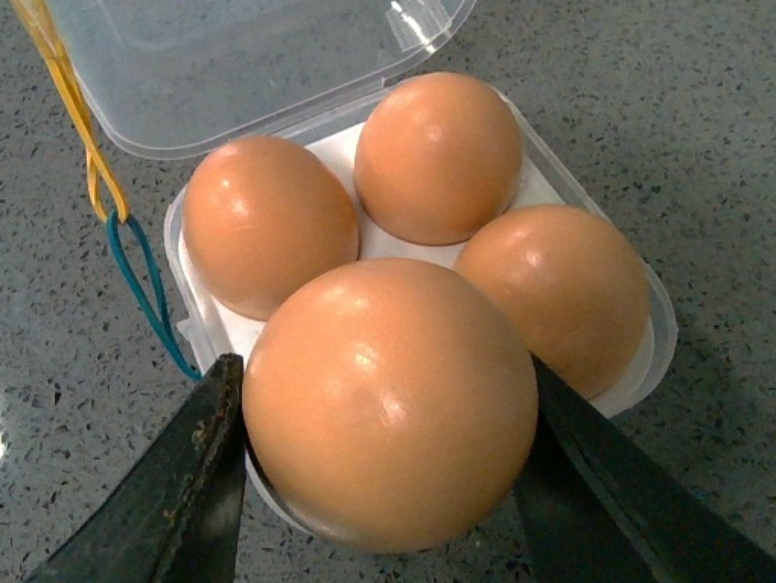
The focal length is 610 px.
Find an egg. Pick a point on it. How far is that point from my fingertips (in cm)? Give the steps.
Where the fingertips would meet: at (359, 371), depth ~ 10.0 cm
Egg: at (390, 384), depth ~ 7.4 cm
Ahead = object depth - fingertip depth = 7.4 - 10.0 = -2.6 cm
Right of the fingertips ~ 0.2 cm
Down from the fingertips ~ -0.4 cm
Straight-line distance = sqrt(ahead**2 + right**2 + down**2) = sqrt((-2.6)**2 + 0.2**2 + (-0.4)**2) = 2.6 cm
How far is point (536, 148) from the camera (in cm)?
15.6
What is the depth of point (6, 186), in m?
0.216
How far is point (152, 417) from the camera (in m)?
0.169
